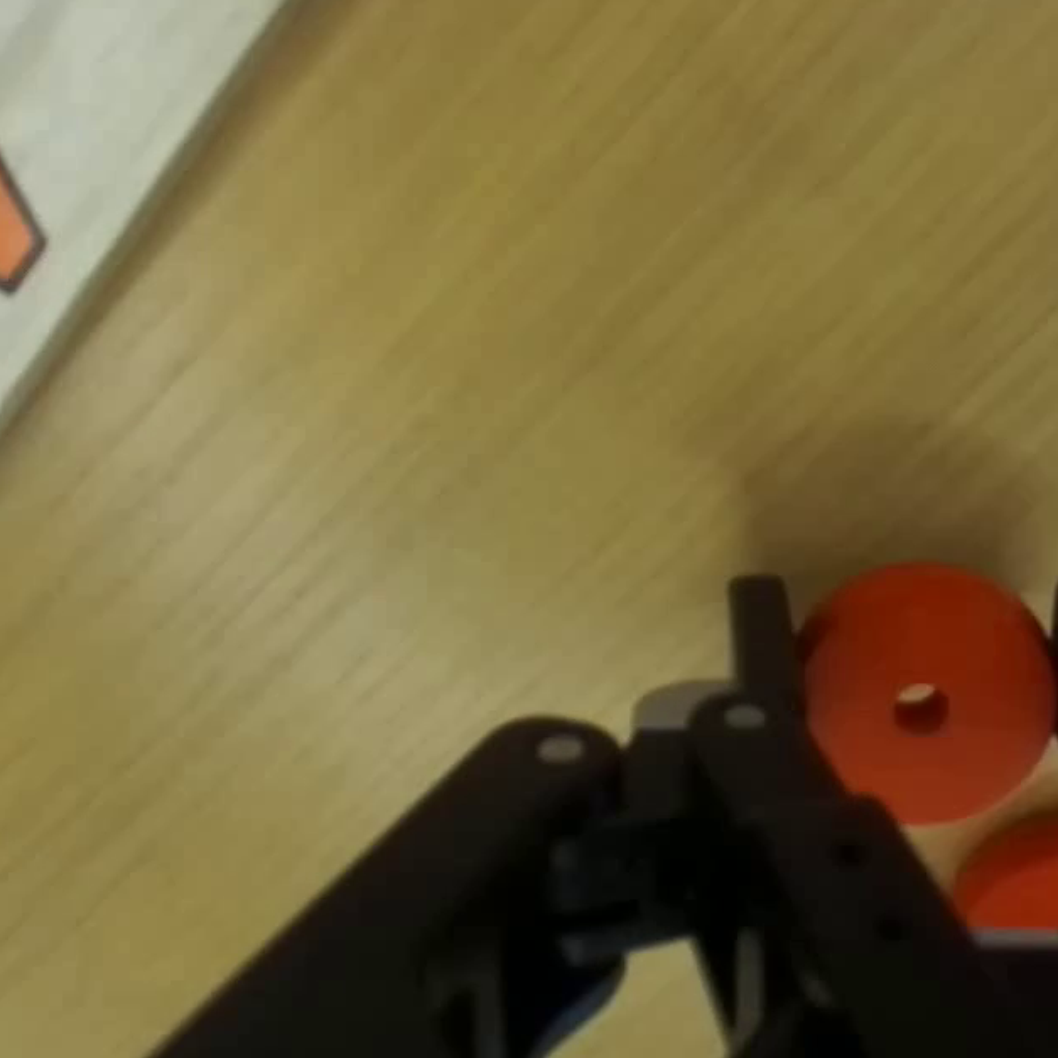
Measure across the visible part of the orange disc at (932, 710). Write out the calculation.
Actual size: about 3.5 cm
Opposite edges: (921, 565), (941, 820)
Apparent size = sqrt((941 - 921)^2 + (820 - 565)^2) = 256 px
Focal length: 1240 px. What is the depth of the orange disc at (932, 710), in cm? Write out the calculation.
Depth = focal length * actual size / apparent size = 1240 * 3.5 / 256 = 17.0 cm
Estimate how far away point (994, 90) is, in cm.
15.4
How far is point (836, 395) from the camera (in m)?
0.170
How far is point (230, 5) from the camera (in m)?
0.137
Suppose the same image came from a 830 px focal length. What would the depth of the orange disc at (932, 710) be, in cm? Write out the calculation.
Depth = focal length * actual size / apparent size = 830 * 3.5 / 256 = 11.3 cm
